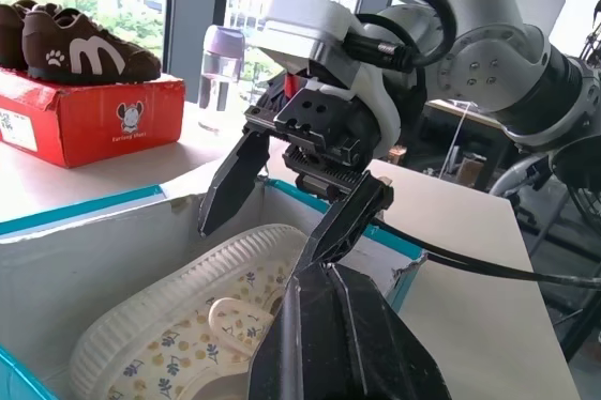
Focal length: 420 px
**The shoe at column 66, row 48 length in millimetres?**
125 millimetres

**I need the width of the shoe at column 66, row 48. I need it in millimetres.**
65 millimetres

**Estimate depth: the shoe at column 66, row 48. I need it in millimetres.**
422 millimetres

